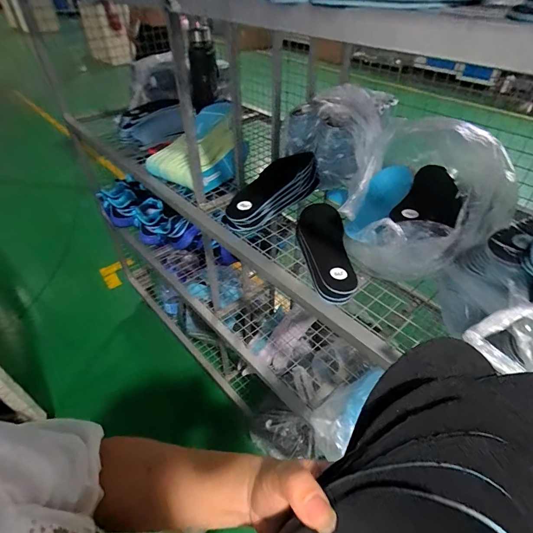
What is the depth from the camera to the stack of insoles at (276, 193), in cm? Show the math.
Opposite edges: (223, 223), (316, 160)
Real size across the line of sight ≈ 24.0 cm
Apparent size = √((316 - 223)² + (223 - 160)²) = 112 px
Focal length ≈ 340 px
Depth = focal length × real size / apparent size = 340 × 24.0 / 112 = 72.9 cm
